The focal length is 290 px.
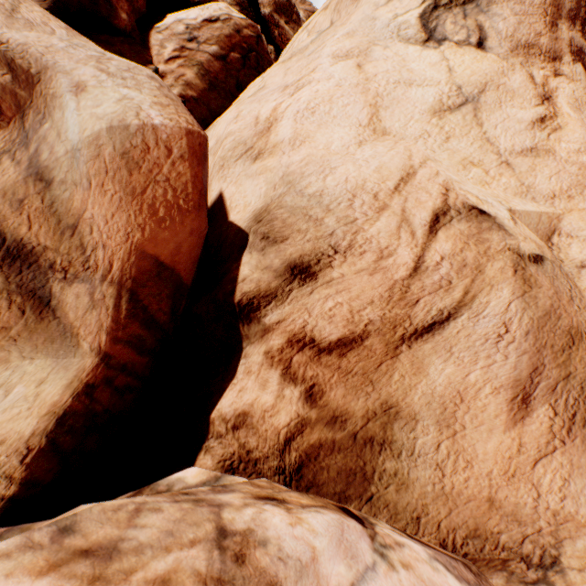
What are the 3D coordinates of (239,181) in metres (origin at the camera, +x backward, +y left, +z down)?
(-4.81, 0.88, -1.83)

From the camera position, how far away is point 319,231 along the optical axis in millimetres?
3900

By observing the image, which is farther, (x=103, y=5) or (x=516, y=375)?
(x=103, y=5)

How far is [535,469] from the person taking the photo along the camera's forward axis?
3111mm

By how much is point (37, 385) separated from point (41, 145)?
265cm

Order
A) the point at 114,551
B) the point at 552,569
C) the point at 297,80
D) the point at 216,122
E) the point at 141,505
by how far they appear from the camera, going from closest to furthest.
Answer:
the point at 114,551 → the point at 141,505 → the point at 552,569 → the point at 297,80 → the point at 216,122

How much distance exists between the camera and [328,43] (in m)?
6.00

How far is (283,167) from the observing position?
4.52 meters

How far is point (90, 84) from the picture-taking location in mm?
3281

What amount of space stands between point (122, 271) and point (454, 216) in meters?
3.97

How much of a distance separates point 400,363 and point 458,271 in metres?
1.33

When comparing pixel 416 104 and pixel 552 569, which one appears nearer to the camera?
pixel 552 569

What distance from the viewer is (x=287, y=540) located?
2.25 meters

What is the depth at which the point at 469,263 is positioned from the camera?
11.7 feet

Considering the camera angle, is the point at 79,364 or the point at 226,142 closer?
the point at 79,364

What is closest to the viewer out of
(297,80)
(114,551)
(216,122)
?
(114,551)

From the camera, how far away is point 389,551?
2523mm

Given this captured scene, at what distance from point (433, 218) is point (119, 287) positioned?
380cm

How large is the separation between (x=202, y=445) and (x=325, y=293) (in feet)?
8.36

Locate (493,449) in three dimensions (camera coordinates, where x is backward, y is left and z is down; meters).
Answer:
(-3.19, -2.18, 1.70)

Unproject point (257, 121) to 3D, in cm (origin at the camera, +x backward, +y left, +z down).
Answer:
(-515, 62, -302)

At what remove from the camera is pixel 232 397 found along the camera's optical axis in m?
3.73

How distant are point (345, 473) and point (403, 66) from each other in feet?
22.3
